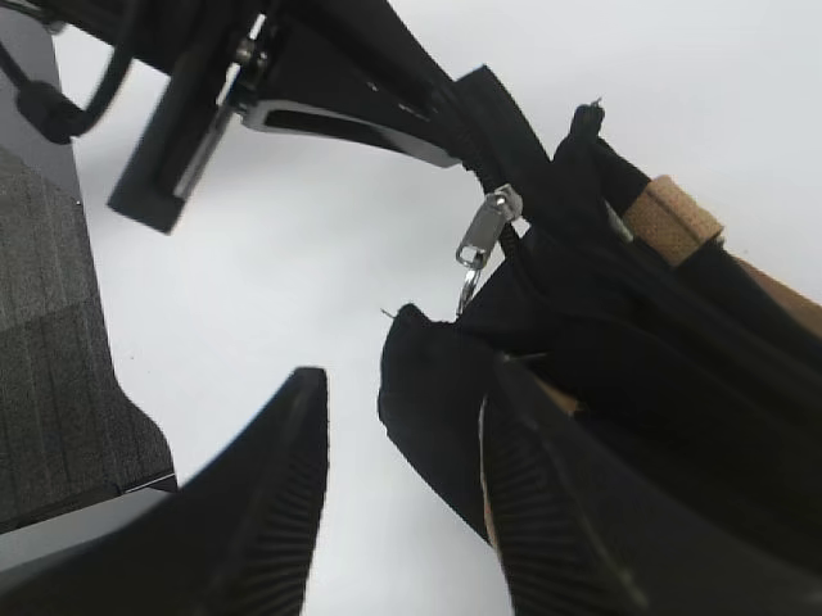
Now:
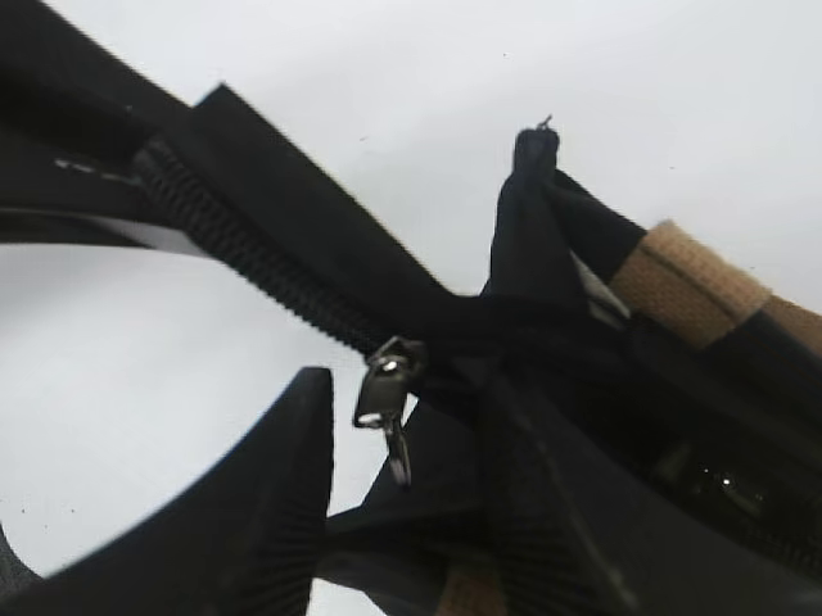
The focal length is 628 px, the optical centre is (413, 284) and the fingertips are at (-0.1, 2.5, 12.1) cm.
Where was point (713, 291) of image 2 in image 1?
[687, 222]
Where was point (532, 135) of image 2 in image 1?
[587, 109]
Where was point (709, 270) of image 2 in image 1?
[686, 207]
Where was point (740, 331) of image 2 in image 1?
[700, 250]
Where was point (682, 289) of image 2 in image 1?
[668, 221]
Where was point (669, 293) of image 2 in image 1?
[660, 224]
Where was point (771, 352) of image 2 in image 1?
[717, 264]
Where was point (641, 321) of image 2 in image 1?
[641, 244]
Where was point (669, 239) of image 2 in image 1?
[664, 185]
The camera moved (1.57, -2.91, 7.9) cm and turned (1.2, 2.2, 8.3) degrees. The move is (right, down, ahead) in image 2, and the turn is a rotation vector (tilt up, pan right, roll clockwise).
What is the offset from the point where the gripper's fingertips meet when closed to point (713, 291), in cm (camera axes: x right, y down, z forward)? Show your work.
In image 1: (687, 222)
Lens distortion: small
Without the rotation = (687, 222) rotated by (-1.2, -2.2, -8.3) degrees = (648, 200)
Disparity in y = 200 - 291 = -91 px
Pixels from centre = 200 - 284 = -84 px
Depth = (focal length * move down - pixels from centre * move ahead) / disparity = (628 * (-2.91) - (-84) * 7.9) / (-91) = (-1827.48 - (-663.6)) / (-91) = -1163.88 / (-91) = 12.8 cm
Right of the camera = (x - centre x) * depth / focal length = (713 - 413) * 12.8 / 628 = 6.1 cm
Down from the camera = (y - centre y) * depth / focal length = (291 - 284) * 12.8 / 628 = 0.1 cm
From the fingertips = (right, down, depth) - fingertips = (6.1, 0.1, 12.8) - (-0.1, 2.5, 12.1) = (6.2, -2.4, 0.7) cm
Between the fingers? no
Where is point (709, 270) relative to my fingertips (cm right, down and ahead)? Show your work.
In image 1: (686, 207)
Lens distortion: small
Without the rotation = (686, 207) rotated by (-1.2, -2.2, -8.3) degrees = (644, 185)
Disparity in y = 185 - 270 = -85 px
Pixels from centre = 185 - 284 = -99 px
Depth = (focal length * move down - pixels from centre * move ahead) / disparity = (628 * (-2.91) - (-99) * 7.9) / (-85) = (-1827.48 - (-782.1)) / (-85) = -1045.38 / (-85) = 12.3 cm
Right of the camera = (x - centre x) * depth / focal length = (709 - 413) * 12.3 / 628 = 5.8 cm
Down from the camera = (y - centre y) * depth / focal length = (270 - 284) * 12.3 / 628 = -0.3 cm
From the fingertips = (right, down, depth) - fingertips = (5.8, -0.3, 12.3) - (-0.1, 2.5, 12.1) = (5.9, -2.8, 0.2) cm
Between the fingers? no
